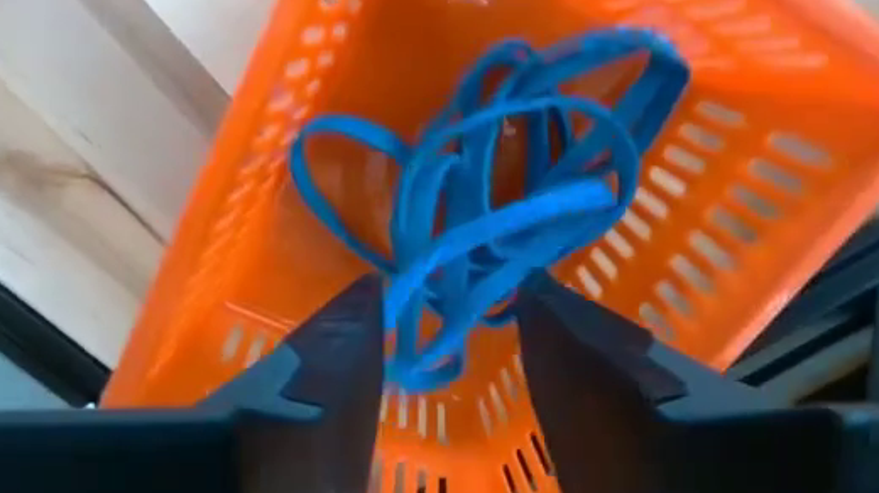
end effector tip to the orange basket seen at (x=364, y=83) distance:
63 millimetres
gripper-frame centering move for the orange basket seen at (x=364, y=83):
22 millimetres left; 33 millimetres up
